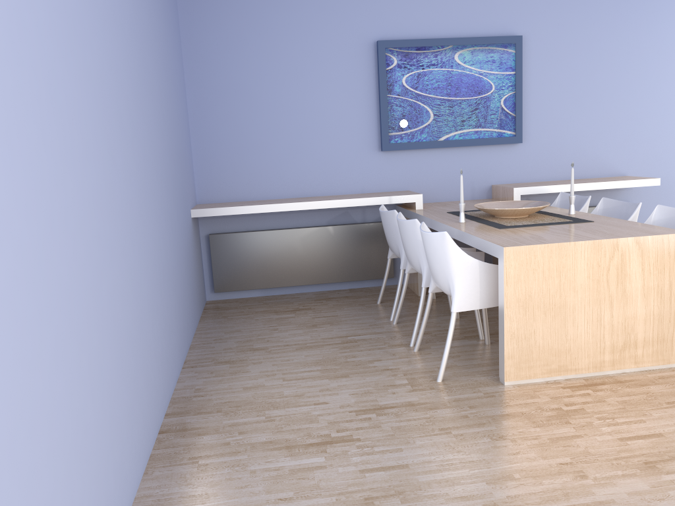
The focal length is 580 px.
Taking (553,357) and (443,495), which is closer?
(443,495)

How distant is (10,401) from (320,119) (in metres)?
4.01

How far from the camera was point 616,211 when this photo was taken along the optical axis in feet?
13.3

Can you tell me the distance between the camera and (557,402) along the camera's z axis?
2.77 meters

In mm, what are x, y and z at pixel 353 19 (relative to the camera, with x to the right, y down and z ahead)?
(134, -1932, 4833)

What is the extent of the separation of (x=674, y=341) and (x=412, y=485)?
179cm

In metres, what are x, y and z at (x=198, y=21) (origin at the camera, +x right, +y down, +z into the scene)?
(-1.11, -1.86, 4.68)

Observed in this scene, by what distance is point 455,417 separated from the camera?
105 inches

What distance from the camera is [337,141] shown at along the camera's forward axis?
4984 millimetres

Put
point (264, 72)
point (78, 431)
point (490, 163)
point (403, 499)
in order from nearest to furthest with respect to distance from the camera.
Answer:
1. point (78, 431)
2. point (403, 499)
3. point (264, 72)
4. point (490, 163)

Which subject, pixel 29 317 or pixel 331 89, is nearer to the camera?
pixel 29 317

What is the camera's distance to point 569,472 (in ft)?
7.18

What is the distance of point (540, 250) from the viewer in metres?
2.89

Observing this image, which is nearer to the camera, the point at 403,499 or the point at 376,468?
the point at 403,499

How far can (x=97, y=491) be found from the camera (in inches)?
69.3

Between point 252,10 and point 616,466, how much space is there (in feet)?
13.5

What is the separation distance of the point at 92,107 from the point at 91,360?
34.2 inches

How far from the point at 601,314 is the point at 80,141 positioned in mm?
2534

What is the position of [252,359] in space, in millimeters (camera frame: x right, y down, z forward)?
(-522, 651, 3572)

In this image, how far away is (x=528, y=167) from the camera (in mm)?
5243

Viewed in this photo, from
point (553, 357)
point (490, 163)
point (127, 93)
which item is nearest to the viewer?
point (127, 93)

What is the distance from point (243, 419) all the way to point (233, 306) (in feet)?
6.98

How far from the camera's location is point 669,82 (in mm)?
5279
